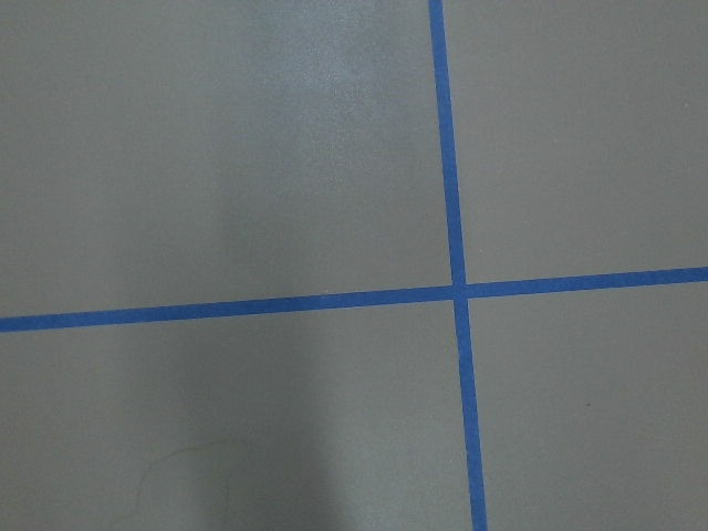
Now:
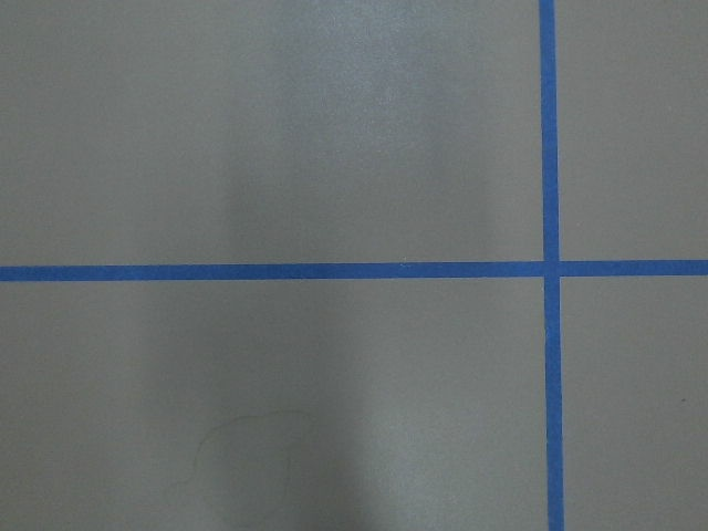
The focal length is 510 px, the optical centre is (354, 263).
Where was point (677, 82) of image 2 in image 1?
[560, 118]
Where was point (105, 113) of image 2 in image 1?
[42, 172]
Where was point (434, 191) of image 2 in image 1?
[349, 228]
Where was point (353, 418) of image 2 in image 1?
[286, 443]
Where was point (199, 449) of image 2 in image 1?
[141, 483]
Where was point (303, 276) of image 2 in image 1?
[233, 312]
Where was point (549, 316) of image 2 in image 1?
[460, 336]
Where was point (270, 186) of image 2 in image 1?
[198, 231]
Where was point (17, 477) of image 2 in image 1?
out of view
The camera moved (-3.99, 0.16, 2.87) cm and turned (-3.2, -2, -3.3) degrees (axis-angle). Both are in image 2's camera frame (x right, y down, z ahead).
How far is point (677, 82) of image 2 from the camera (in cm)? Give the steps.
In image 1: (560, 118)
Lens distortion: small
Corrected for the turn = (560, 118) rotated by (3.2, 2, 3.3) degrees = (594, 97)
Disparity in x = 594 − 677 = -83 px
Pixels from centre = 594 − 354 = 240 px
Depth = (focal length × move right − pixels from centre × move ahead) ÷ disparity = (510 × (-3.99) − 240 × 2.87) ÷ (-83) = (-2034.9 − 688.8) ÷ (-83) = -2723.7 ÷ (-83) = 32.8 cm
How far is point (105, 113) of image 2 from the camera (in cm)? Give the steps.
In image 1: (42, 172)
Lens distortion: small
Corrected for the turn = (42, 172) rotated by (3.2, 2, 3.3) degrees = (69, 127)
Disparity in x = 69 − 105 = -36 px
Pixels from centre = 69 − 354 = -285 px
Depth = (focal length × move right − pixels from centre × move ahead) ÷ disparity = (510 × (-3.99) − (-285) × 2.87) ÷ (-36) = (-2034.9 − (-817.95)) ÷ (-36) = -1216.95 ÷ (-36) = 33.8 cm
